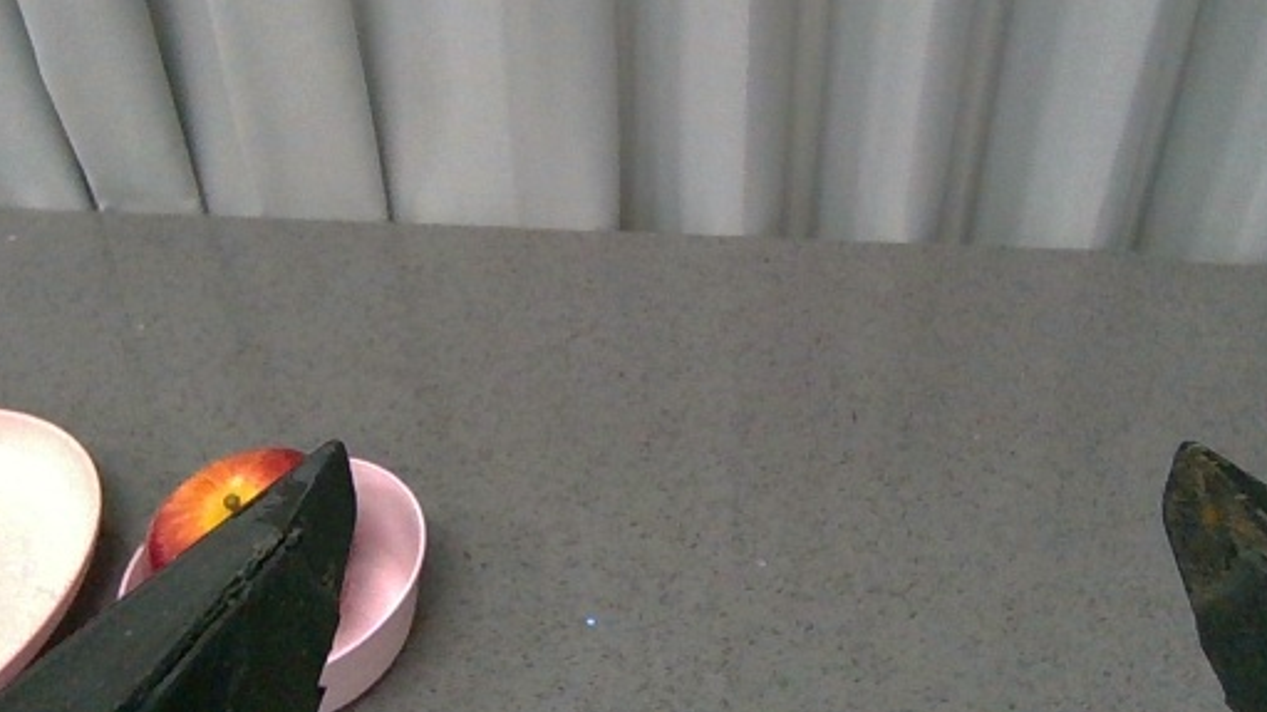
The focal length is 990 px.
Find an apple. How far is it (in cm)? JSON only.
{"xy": [221, 487], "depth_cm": 38.7}
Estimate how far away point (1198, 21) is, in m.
0.674
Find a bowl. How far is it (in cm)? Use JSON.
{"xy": [392, 532], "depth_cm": 43.5}
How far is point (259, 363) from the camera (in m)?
0.596
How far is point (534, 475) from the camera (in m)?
0.510
